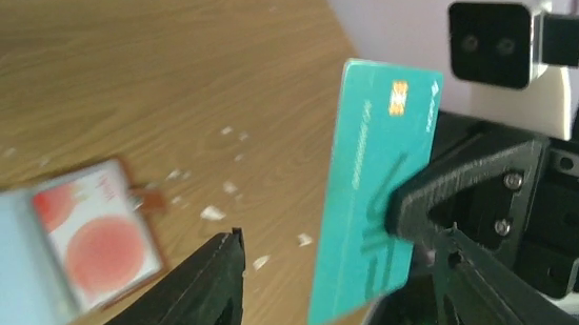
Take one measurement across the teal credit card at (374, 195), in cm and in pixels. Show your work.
Actual size: about 8.5 cm
Edges: (357, 308), (394, 67)
Size in the image = sqrt((394 - 357)^2 + (308 - 67)^2) = 244 px
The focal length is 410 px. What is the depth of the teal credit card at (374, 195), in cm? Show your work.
Depth = focal length * actual size / size in the image = 410 * 8.5 / 244 = 14.3 cm
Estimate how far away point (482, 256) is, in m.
0.076
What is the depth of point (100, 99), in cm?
34.8
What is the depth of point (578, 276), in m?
0.178
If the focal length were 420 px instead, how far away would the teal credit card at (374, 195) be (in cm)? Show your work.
Depth = focal length * actual size / size in the image = 420 * 8.5 / 244 = 14.6 cm
